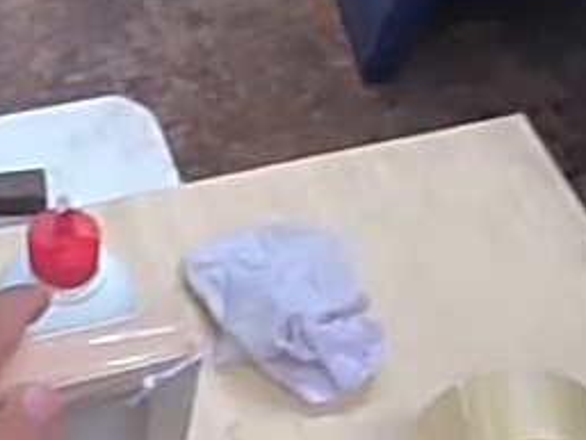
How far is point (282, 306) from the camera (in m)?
0.764
